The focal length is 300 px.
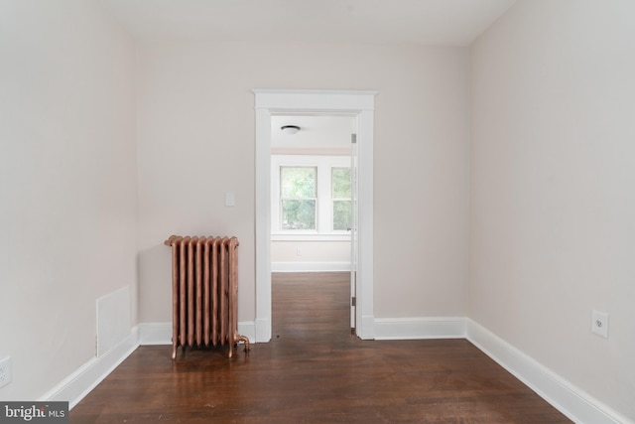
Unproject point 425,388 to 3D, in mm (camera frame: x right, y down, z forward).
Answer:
(693, 1138, 1944)

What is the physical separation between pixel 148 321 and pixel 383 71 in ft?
9.70

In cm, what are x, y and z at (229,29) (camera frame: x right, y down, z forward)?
(-70, -145, 240)

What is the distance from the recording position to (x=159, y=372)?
213cm

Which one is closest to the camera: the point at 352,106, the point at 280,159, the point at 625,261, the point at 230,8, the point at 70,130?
the point at 625,261

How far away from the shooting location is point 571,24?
1.70 meters

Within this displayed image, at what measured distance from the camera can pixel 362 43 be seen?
260 centimetres

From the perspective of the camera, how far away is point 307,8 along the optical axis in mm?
2141

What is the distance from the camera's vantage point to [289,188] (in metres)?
6.07

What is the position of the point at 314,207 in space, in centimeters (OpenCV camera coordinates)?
(-7, -10, 611)

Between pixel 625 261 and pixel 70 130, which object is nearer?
pixel 625 261

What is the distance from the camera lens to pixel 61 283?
171 centimetres

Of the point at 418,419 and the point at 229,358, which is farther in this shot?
the point at 229,358

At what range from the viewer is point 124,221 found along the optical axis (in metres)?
2.36

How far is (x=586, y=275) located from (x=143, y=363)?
9.61ft

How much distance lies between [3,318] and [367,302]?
2.30 meters

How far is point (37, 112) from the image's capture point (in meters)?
1.54

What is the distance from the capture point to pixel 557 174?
178 centimetres

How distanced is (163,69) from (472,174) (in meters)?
2.80

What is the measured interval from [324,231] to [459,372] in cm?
404

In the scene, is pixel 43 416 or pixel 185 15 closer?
pixel 43 416

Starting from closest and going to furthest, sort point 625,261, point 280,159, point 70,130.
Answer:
1. point 625,261
2. point 70,130
3. point 280,159

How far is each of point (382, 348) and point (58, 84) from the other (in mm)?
2830
